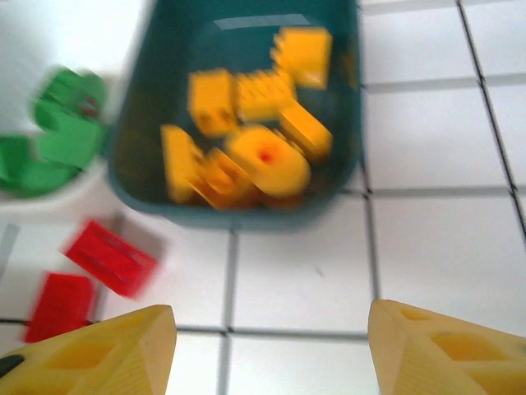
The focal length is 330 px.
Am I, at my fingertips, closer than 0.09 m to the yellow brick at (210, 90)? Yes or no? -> No.
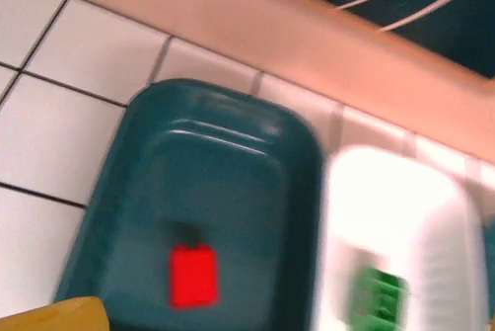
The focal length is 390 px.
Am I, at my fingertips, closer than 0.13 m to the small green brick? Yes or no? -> No.
